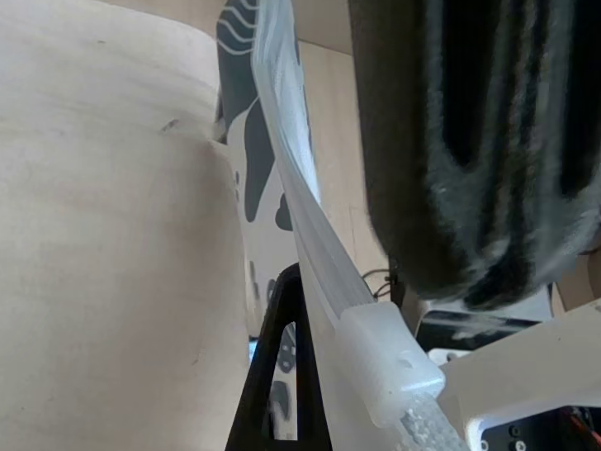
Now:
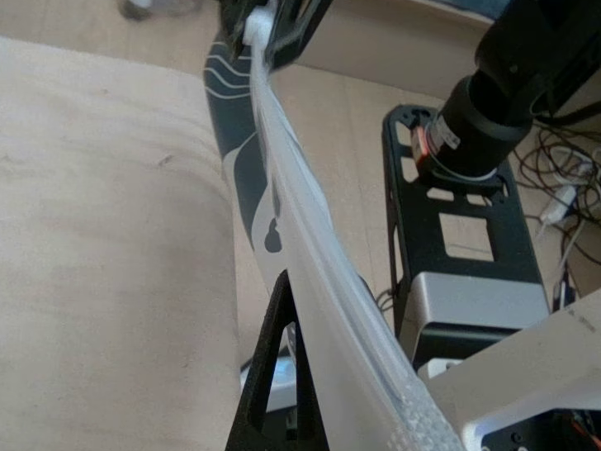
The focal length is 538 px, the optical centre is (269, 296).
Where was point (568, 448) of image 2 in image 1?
[565, 441]
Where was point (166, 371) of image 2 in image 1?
[173, 368]
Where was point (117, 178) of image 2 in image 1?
[115, 143]
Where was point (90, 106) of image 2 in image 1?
[83, 58]
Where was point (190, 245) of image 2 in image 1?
[198, 223]
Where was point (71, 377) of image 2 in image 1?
[63, 374]
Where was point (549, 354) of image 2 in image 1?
[570, 351]
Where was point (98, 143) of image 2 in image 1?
[93, 101]
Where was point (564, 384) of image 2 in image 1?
[585, 383]
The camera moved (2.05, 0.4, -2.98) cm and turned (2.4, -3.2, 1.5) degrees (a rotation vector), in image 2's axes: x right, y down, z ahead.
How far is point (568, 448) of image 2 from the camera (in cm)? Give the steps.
Match in image 1: (565, 441)
Lens distortion: small
With the camera's turn undone = (565, 441) rotated by (-2.4, 3.2, -1.5) degrees = (614, 462)
Shift in x = 614 - 568 = 46 px
Pixels from centre = 614 - 269 = 345 px
Depth = (focal length * move right - pixels from centre * move ahead) / shift = (538 * 2.05 - 345 * (-2.98)) / 46 = (1102.9 - (-1028.1)) / 46 = 2131 / 46 = 46.3 cm
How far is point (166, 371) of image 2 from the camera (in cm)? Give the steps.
Match in image 1: (173, 368)
Lens distortion: small
With the camera's turn undone = (173, 368) rotated by (-2.4, 3.2, -1.5) degrees = (205, 392)
Shift in x = 205 - 166 = 39 px
Pixels from centre = 205 - 269 = -64 px
Depth = (focal length * move right - pixels from centre * move ahead) / shift = (538 * 2.05 - (-64) * (-2.98)) / 39 = (1102.9 - 190.72) / 39 = 912.18 / 39 = 23.4 cm
